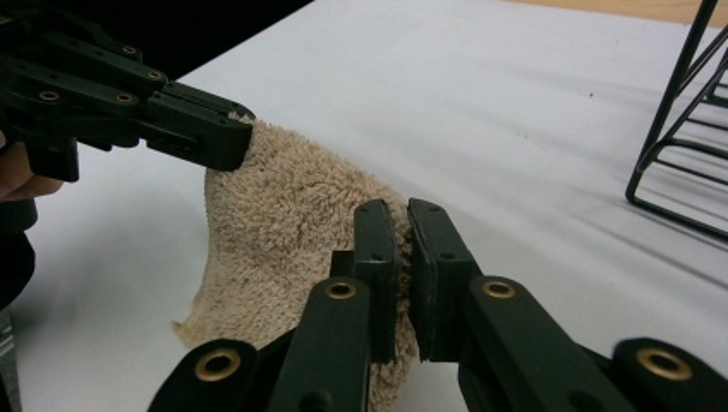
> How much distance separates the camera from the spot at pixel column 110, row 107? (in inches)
about 5.4 in
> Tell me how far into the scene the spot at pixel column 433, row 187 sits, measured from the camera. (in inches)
about 9.5 in
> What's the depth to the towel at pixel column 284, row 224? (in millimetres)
about 146 mm
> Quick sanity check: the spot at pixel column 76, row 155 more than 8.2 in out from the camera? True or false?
false
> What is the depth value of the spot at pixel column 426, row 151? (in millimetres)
about 265 mm
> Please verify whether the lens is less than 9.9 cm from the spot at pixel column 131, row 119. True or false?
false
